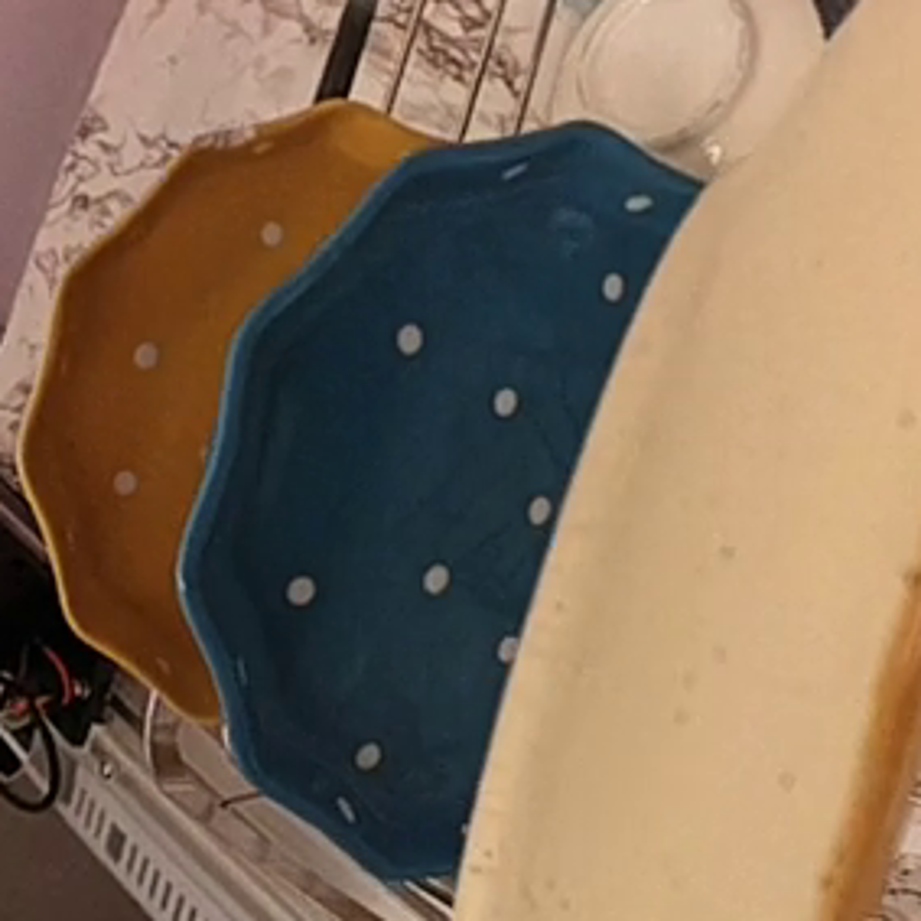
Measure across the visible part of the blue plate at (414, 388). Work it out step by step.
Actual size ≈ 15.9 cm
Edge pixels: (277, 794), (510, 141)
Apparent size = √((510 − 277)² + (794 − 141)²) = 693 px
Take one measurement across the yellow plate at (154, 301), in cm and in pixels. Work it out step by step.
Actual size ≈ 15.7 cm
Edge pixels: (88, 638), (283, 120)
Apparent size = √((283 − 88)² + (638 − 120)²) = 553 px
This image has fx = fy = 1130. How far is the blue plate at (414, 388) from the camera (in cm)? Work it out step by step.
Distance = focal length × actual size / apparent size = 1130 × 15.9 / 693 = 25.9 cm
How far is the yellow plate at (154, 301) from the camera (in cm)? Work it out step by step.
Distance = focal length × actual size / apparent size = 1130 × 15.7 / 553 = 32.1 cm
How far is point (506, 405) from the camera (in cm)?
28.1
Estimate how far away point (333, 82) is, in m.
0.52
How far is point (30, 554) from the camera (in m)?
0.63
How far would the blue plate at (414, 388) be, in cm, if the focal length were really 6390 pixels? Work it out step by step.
Distance = focal length × actual size / apparent size = 6390 × 15.9 / 693 = 146.6 cm
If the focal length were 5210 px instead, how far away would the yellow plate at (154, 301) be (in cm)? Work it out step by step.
Distance = focal length × actual size / apparent size = 5210 × 15.7 / 553 = 147.9 cm
